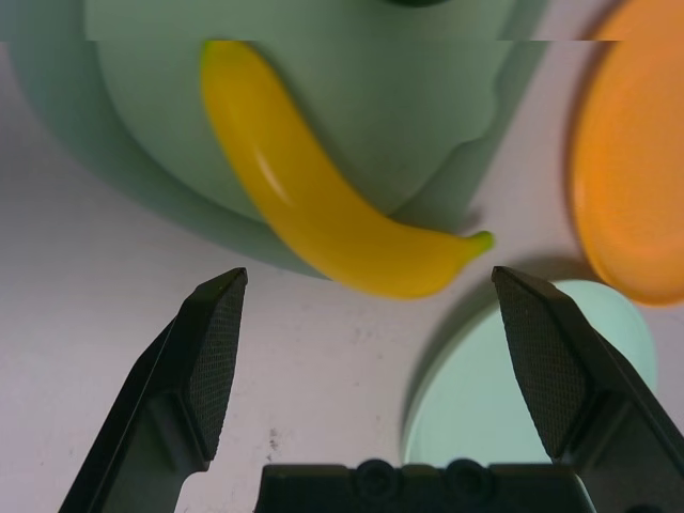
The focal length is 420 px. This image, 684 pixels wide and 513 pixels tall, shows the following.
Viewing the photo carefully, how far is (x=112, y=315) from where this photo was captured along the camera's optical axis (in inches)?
7.89

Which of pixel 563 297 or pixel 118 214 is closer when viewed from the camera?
pixel 563 297

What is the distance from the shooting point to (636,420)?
0.072 meters

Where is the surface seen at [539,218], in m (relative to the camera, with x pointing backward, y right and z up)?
(-0.256, 0.124, 0.023)

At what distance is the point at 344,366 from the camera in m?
0.241

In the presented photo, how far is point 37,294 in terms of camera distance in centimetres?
19.0

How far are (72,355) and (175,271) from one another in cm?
6.3

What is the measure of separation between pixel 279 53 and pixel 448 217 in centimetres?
12.2

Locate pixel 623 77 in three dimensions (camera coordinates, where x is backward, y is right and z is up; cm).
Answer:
(-23.8, 16.5, 10.2)

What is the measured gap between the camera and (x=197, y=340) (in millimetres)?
89

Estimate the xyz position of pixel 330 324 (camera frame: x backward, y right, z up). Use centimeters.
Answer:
(-23.4, -0.3, -3.8)

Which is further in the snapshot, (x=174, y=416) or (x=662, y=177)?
(x=662, y=177)

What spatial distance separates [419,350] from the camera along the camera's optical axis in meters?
0.253

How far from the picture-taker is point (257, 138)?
177 mm

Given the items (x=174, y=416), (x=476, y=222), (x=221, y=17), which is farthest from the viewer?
(x=476, y=222)

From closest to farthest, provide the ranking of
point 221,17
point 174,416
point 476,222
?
point 174,416, point 221,17, point 476,222

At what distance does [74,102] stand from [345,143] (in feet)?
0.396

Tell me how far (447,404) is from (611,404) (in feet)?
0.650

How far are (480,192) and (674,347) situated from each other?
0.217 m

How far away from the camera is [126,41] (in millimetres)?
175

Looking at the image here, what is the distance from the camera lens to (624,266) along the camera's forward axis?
269 millimetres

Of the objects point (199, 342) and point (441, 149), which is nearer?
point (199, 342)

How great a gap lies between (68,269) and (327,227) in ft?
0.394
